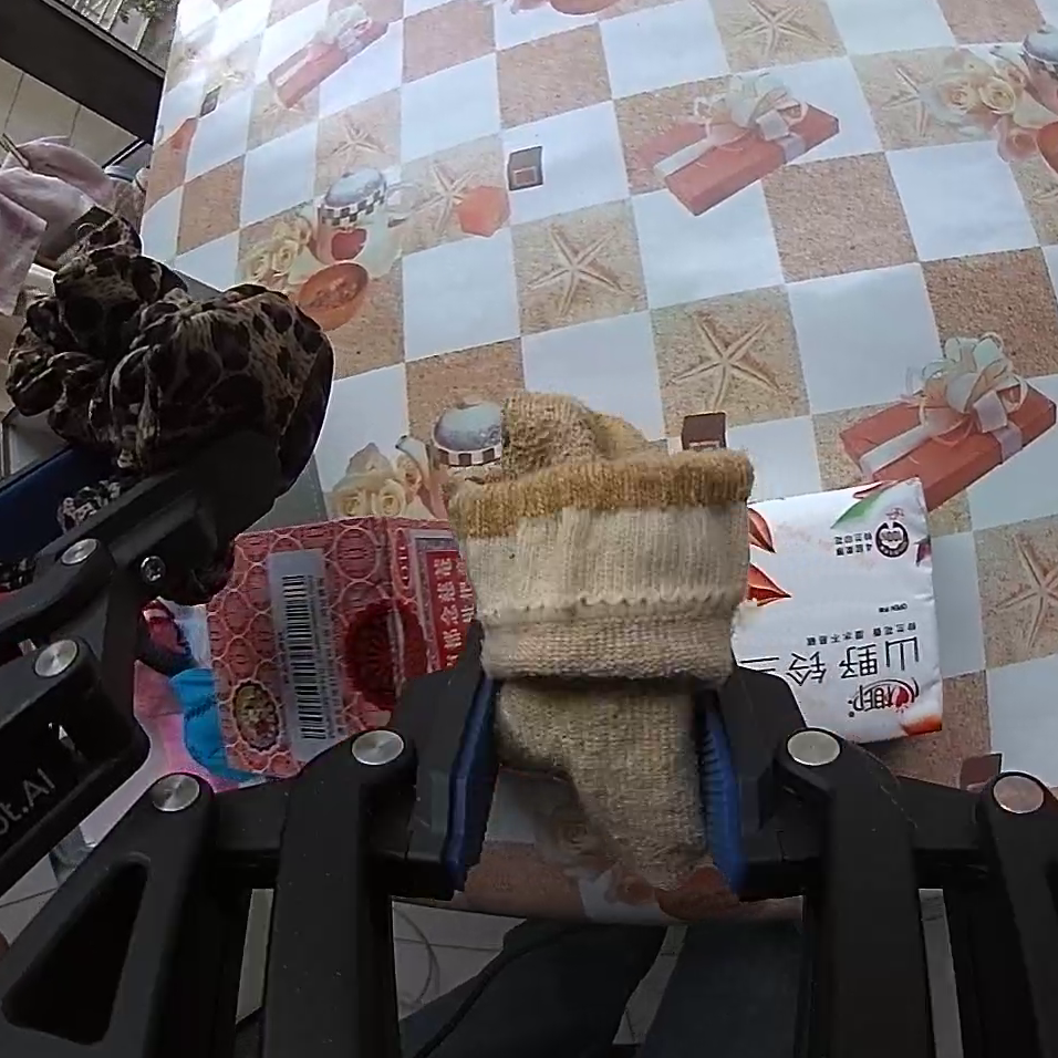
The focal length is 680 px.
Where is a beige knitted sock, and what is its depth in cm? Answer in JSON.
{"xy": [603, 547], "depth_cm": 8.9}
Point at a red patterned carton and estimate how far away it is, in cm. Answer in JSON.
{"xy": [333, 612], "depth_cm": 17.5}
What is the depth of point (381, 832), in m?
0.067
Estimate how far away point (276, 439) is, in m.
0.124
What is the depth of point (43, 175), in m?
0.676
